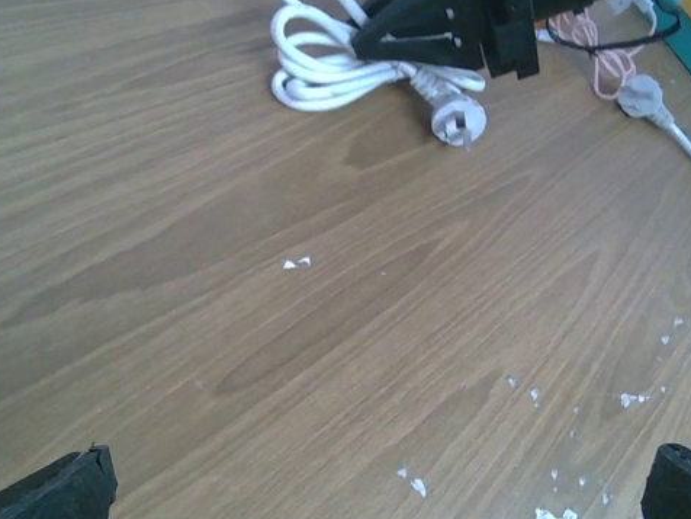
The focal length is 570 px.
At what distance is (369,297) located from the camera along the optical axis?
300 millimetres

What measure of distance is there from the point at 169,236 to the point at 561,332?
0.230 metres

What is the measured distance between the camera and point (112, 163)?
282mm

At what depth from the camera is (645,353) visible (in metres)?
0.356

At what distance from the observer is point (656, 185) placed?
1.504 feet

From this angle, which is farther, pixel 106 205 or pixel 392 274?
pixel 392 274

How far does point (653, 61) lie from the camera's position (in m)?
0.565

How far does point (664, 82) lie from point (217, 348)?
1.710ft

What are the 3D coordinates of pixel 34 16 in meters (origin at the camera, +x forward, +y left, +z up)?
(0.308, 0.163, 0.127)

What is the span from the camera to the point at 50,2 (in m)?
0.317

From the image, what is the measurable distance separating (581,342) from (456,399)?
104mm

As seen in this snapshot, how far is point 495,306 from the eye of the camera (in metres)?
0.329

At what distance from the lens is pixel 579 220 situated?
0.397 metres

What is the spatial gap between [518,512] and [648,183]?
0.306 meters

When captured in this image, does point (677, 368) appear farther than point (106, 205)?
Yes

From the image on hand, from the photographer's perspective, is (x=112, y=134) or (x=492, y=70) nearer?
(x=112, y=134)

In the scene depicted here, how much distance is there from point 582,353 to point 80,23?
1.119 feet

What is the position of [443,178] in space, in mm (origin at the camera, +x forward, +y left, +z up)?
(365, -63, 52)

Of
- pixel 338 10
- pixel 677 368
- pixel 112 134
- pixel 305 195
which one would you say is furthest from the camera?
pixel 338 10

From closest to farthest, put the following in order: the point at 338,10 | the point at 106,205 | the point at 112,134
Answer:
the point at 106,205 → the point at 112,134 → the point at 338,10

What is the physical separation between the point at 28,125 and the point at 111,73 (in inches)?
2.15

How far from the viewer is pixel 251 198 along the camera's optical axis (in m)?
0.303

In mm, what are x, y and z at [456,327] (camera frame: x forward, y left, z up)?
(311, -61, -38)
